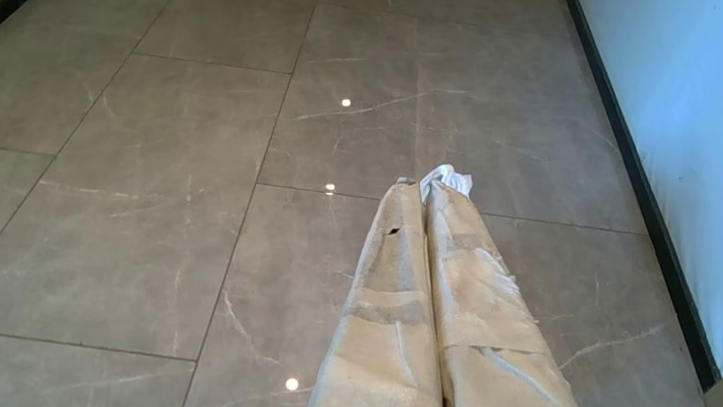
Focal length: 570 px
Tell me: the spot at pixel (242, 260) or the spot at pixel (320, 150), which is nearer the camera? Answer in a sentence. In this photo, of the spot at pixel (242, 260) and the spot at pixel (320, 150), the one closer to the camera is the spot at pixel (242, 260).
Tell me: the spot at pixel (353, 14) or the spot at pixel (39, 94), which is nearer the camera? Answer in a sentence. In this photo, of the spot at pixel (353, 14) and the spot at pixel (39, 94), the one closer to the camera is the spot at pixel (39, 94).
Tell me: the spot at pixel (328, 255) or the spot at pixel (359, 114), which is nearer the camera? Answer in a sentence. In this photo, of the spot at pixel (328, 255) and the spot at pixel (359, 114), the one closer to the camera is the spot at pixel (328, 255).
